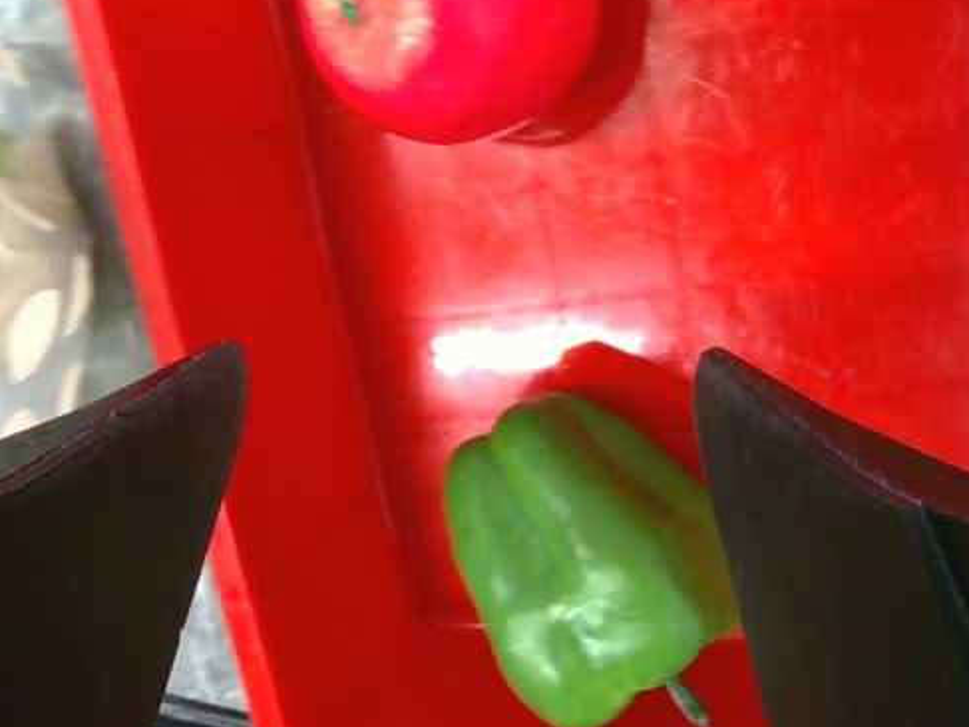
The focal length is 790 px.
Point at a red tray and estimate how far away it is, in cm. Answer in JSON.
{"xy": [844, 182], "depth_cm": 22.2}
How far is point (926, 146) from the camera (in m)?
0.213
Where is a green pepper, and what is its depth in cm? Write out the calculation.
Position in the image: (583, 536)
Edges: (549, 395), (626, 704)
Size in the image = √((626 − 549)² + (704 − 395)²) = 318 px
True size ≈ 8.6 cm
Distance from the camera = focal length × true size ÷ size in the image = 790 × 8.6 ÷ 318 = 21.4 cm
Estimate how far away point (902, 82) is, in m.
0.212
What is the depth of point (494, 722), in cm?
25.3
